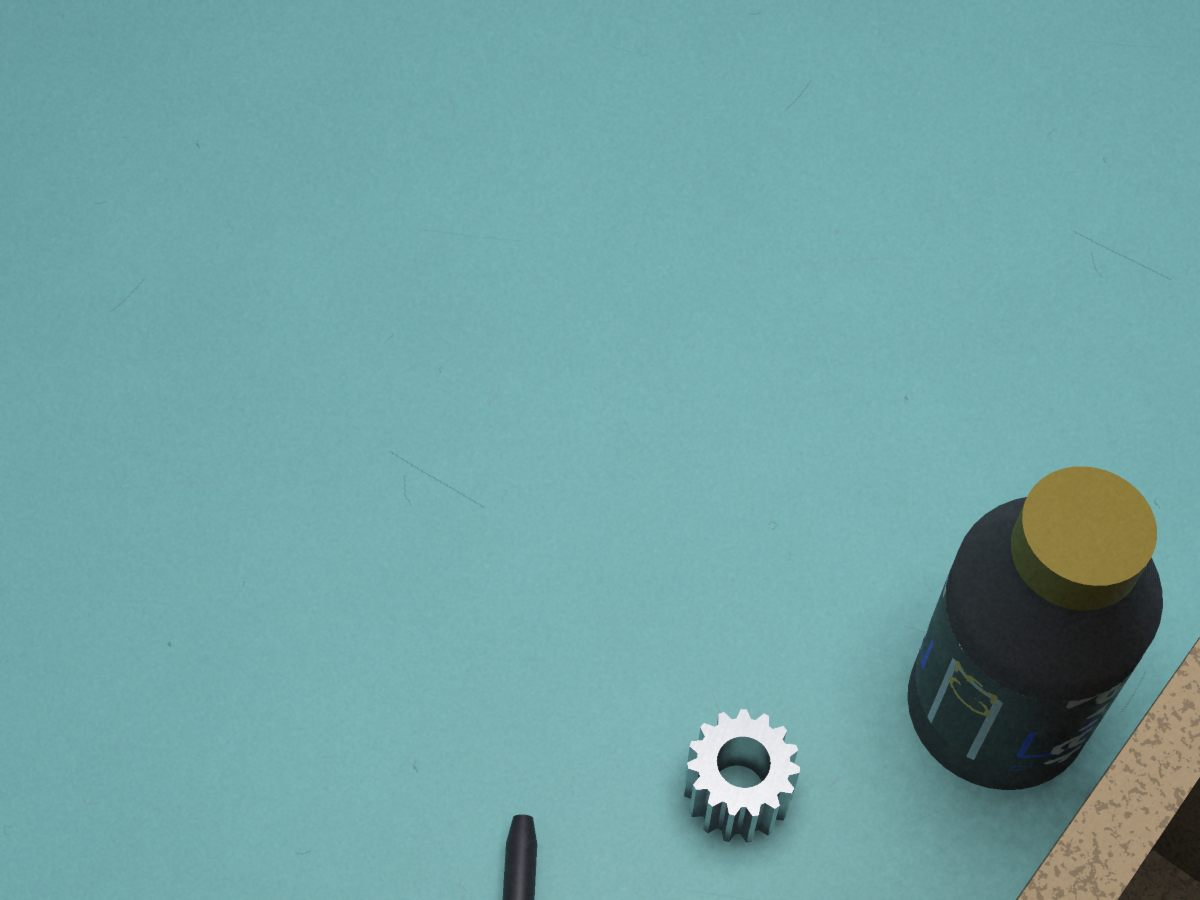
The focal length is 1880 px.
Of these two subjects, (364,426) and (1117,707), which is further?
(364,426)

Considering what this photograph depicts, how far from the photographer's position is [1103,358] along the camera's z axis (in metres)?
0.566

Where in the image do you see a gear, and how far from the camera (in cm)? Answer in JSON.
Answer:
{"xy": [749, 753], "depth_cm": 49.2}

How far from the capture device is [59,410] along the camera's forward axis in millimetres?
554

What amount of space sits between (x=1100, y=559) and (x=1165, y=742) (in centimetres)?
14.6

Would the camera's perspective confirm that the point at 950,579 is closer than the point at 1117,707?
Yes

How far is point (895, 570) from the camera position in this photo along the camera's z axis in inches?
20.88

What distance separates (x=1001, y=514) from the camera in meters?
0.448

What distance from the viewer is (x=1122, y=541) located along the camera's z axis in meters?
0.417

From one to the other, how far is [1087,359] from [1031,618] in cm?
15.9

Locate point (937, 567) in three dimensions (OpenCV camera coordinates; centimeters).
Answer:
(9.6, 3.3, 53.1)

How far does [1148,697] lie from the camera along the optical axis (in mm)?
512

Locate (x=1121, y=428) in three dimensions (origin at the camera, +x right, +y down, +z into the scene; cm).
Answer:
(15.4, -0.6, 55.4)

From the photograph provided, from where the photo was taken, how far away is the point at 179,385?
0.559m

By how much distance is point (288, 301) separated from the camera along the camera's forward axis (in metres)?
0.574

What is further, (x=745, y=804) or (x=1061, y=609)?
(x=745, y=804)

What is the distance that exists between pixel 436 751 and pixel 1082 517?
185 millimetres

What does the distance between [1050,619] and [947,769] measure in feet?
0.290
